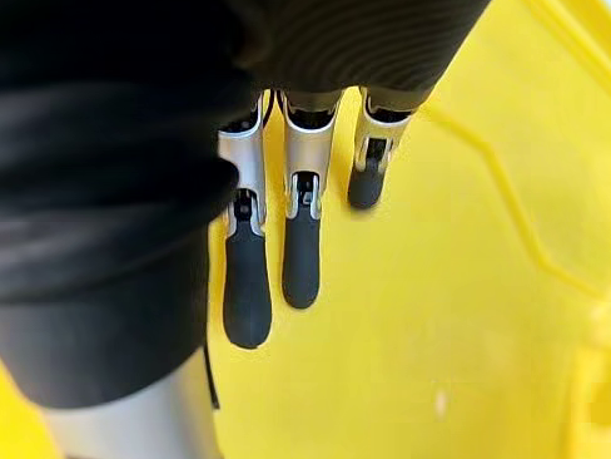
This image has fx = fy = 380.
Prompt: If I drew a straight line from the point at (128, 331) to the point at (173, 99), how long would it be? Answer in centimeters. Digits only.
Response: 3.2

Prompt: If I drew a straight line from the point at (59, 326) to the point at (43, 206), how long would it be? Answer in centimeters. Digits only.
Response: 1.6

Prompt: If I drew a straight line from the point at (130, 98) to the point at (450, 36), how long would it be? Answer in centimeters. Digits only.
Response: 5.8

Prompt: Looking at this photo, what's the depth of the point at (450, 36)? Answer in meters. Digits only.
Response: 0.070

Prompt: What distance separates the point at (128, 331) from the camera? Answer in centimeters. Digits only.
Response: 5.2

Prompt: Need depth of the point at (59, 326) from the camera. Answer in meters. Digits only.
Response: 0.049

